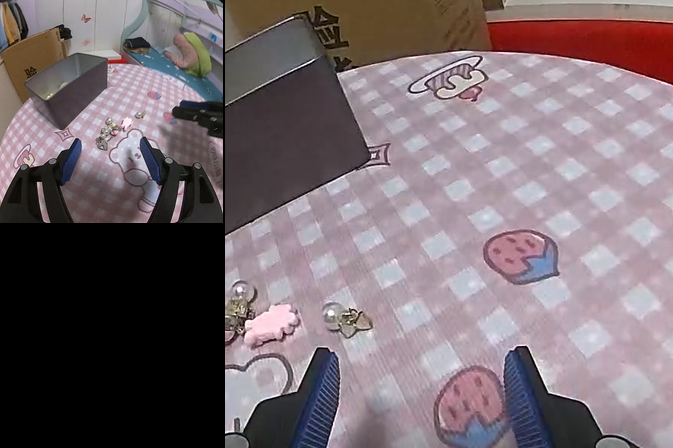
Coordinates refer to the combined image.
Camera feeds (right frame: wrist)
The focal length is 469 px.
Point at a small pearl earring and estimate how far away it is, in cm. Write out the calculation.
Location: (345, 318)
Edges: (323, 310), (367, 331)
Span in the image = sqrt((367 - 323)^2 + (331 - 310)^2) = 49 px
Physical span ≈ 2.0 cm
Distance = focal length * physical span / span in the image = 469 * 2.0 / 49 = 19.1 cm
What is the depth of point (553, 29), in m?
1.048
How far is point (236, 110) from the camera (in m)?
0.207
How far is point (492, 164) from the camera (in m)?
0.228
